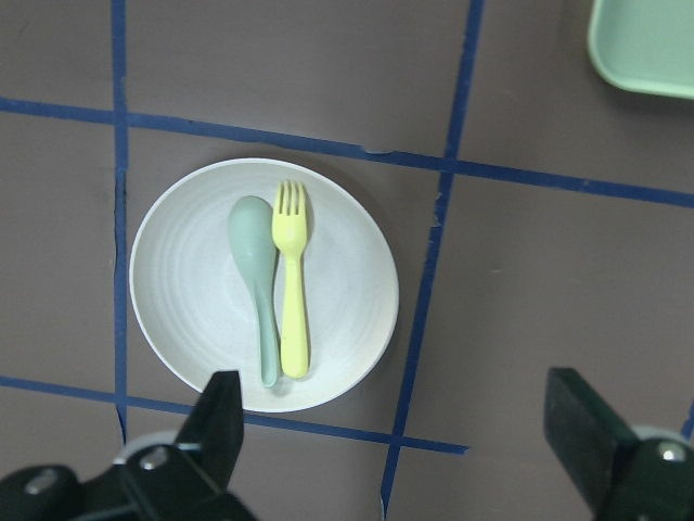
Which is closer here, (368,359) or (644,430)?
(368,359)

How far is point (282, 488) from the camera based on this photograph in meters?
0.455

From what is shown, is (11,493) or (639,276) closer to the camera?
(11,493)

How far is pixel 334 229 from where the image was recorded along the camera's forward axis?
38.4 cm

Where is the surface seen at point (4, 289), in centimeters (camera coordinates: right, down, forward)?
(-28.2, 2.4, 40.6)

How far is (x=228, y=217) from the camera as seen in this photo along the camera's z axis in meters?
0.377

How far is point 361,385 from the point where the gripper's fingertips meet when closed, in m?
0.273

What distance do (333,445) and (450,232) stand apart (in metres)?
0.212

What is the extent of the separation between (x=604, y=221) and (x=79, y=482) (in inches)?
14.57

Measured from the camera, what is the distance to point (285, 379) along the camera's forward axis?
41.1 cm

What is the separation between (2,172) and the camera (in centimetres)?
37.8

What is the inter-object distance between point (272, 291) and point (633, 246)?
27.4cm

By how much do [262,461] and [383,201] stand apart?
0.255m

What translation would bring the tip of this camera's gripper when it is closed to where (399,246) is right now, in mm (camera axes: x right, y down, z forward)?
(22, -48, 228)

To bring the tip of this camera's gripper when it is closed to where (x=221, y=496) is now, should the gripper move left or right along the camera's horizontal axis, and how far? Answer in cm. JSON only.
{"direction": "left", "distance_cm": 3.3}

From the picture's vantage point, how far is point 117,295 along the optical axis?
0.406 metres

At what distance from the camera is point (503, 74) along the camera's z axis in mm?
347

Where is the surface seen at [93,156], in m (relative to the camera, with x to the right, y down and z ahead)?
(-0.193, -0.075, 0.373)

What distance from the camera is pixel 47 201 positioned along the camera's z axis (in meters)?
0.383

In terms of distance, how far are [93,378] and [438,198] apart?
1.057ft

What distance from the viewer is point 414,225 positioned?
0.381 metres

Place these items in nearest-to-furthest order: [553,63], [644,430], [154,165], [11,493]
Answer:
[11,493], [553,63], [154,165], [644,430]

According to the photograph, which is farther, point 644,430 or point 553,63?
point 644,430

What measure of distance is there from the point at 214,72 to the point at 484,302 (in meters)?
0.261

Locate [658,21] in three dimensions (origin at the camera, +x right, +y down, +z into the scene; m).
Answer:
(0.200, -0.157, 0.333)

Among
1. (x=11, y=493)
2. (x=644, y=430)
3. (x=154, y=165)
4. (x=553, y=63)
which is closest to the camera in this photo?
(x=11, y=493)

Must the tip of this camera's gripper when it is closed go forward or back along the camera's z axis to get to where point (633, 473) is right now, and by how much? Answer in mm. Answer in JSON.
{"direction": "back", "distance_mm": 64}
